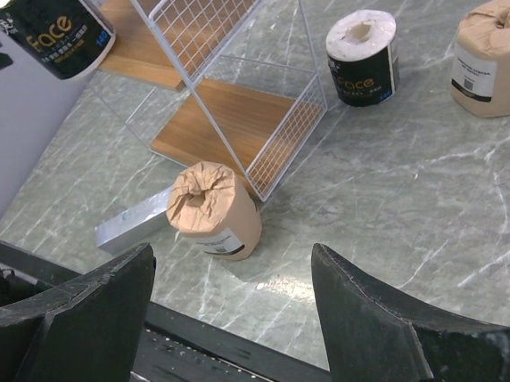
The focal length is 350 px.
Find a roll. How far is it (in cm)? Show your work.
Location: (360, 41)
Endpoints: (328, 60), (396, 56)
Span in pixels = √((396 − 328)² + (60 − 56)²) = 68 px
Actual span ≈ 9.7 cm
Depth = focal length × actual span / span in pixels = 350 × 9.7 / 68 = 49.9 cm
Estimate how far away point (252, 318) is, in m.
0.477
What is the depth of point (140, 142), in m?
0.743
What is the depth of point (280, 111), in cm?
61.5
